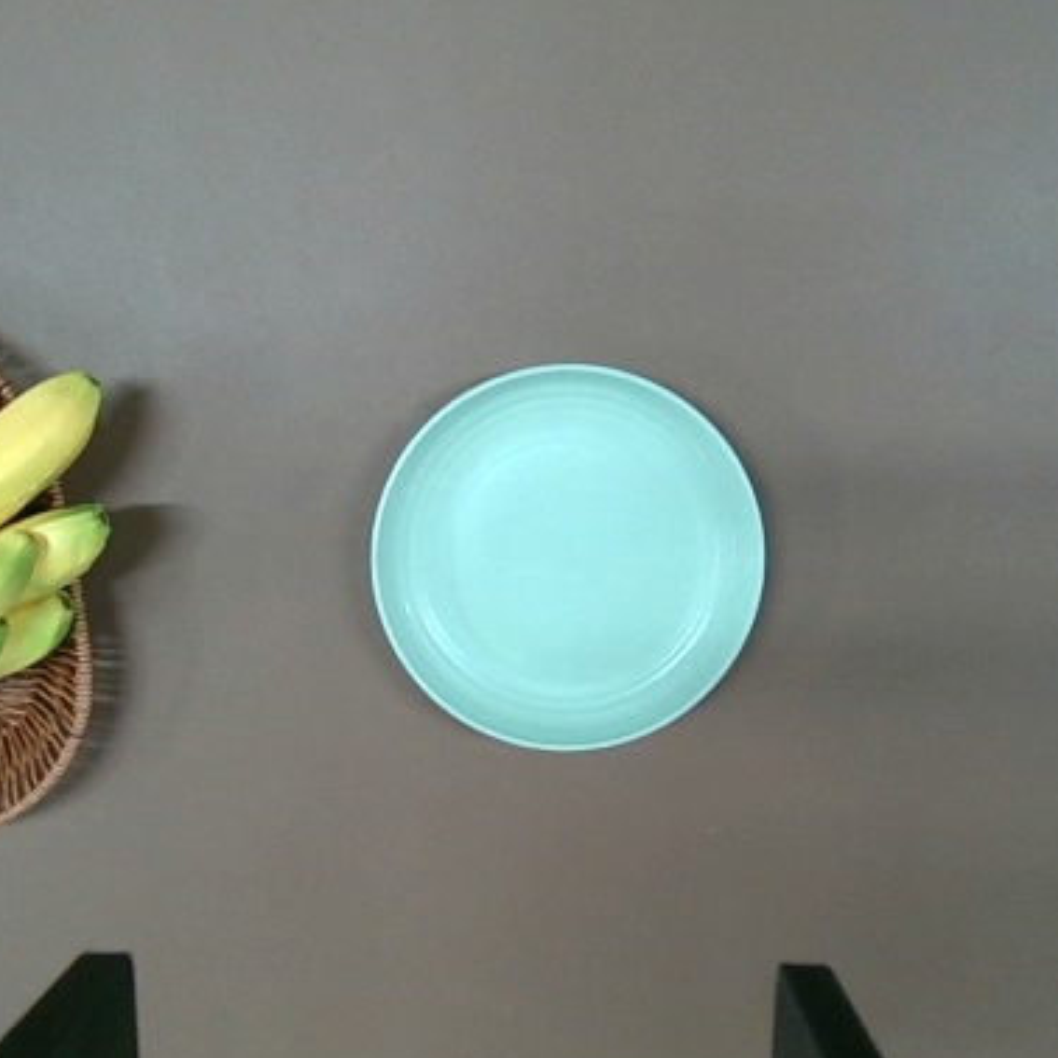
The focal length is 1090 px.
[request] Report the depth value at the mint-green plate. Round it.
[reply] approximately 57 centimetres
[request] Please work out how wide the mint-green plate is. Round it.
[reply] approximately 20 centimetres
